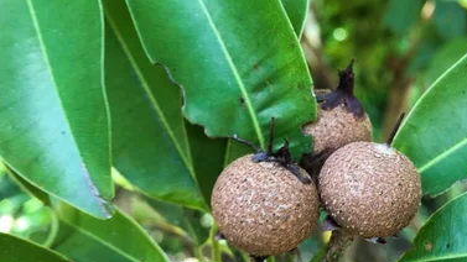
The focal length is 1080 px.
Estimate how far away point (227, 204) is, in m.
0.316
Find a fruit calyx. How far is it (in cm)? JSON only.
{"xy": [281, 157], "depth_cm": 32.3}
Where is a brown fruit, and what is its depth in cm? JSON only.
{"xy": [336, 121], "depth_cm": 33.8}
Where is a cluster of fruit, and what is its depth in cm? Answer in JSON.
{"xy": [326, 182], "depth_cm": 31.8}
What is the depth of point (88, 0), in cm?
33.8
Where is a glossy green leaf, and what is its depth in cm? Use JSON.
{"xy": [212, 17], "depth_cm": 33.9}
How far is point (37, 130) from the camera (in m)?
0.320
